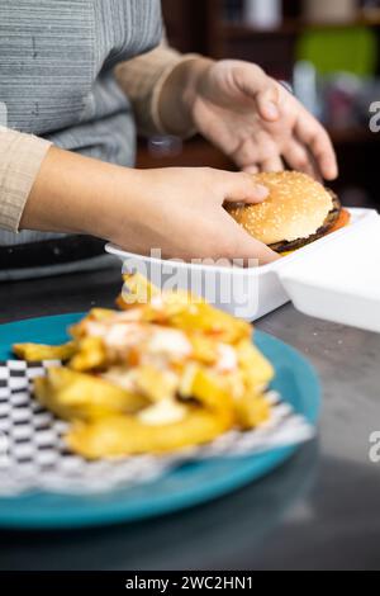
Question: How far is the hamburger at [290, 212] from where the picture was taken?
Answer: 98.3 centimetres

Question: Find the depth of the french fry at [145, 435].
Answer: 67.8 centimetres

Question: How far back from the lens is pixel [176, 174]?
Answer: 88.7 centimetres

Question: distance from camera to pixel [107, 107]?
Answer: 111.0 centimetres

